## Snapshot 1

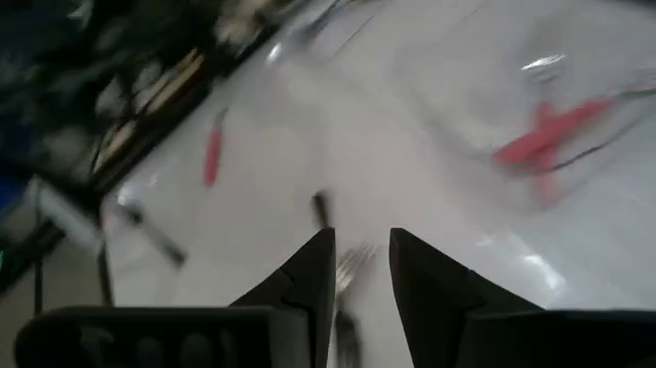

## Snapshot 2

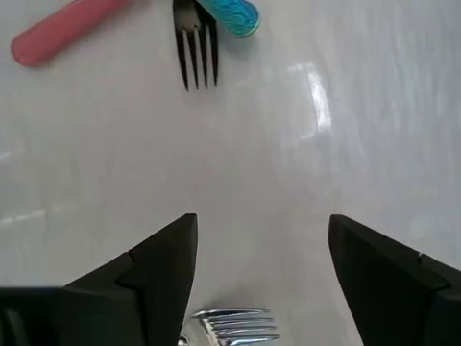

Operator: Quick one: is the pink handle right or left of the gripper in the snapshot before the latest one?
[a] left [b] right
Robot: [b] right
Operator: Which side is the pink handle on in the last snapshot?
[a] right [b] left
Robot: [b] left
